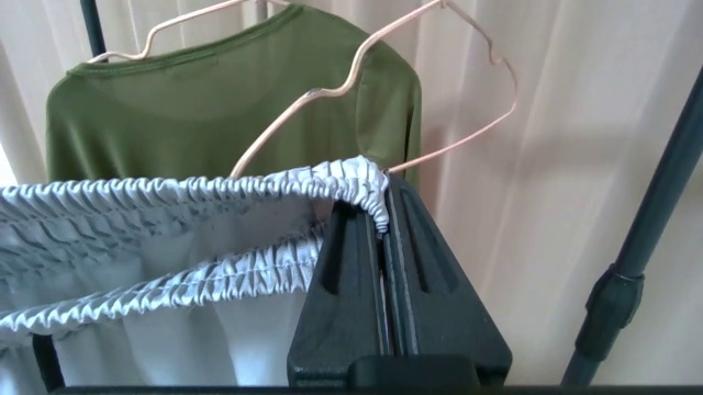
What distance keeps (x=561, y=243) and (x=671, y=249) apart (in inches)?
5.25

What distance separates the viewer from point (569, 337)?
2.031 ft

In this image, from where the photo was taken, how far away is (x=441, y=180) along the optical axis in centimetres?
56.6

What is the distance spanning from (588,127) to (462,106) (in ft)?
0.529

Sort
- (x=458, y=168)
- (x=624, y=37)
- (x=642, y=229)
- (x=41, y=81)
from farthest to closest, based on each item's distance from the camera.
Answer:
(x=41, y=81)
(x=458, y=168)
(x=624, y=37)
(x=642, y=229)

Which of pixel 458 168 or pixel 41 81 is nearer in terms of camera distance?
pixel 458 168

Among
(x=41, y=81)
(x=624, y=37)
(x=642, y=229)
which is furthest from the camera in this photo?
(x=41, y=81)

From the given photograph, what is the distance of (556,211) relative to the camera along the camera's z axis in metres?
0.528

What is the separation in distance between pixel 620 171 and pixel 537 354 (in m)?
0.375

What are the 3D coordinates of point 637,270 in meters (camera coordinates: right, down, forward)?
(0.230, 0.058, 0.283)

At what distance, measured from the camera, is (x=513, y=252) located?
583 mm

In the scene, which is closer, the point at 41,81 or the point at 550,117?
the point at 550,117

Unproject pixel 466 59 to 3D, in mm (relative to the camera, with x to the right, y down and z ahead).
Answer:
(155, -183, 474)

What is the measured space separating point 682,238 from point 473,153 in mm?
299

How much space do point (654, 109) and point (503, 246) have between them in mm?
269

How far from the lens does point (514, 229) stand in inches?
22.19

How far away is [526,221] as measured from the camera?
0.551m

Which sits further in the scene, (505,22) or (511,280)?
(511,280)

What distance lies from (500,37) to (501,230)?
0.288 metres

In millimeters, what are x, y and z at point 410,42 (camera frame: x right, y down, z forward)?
(82, -212, 486)

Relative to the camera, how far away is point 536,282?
593 mm

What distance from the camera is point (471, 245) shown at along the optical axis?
60.1cm

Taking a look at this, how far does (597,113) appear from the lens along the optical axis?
17.84 inches
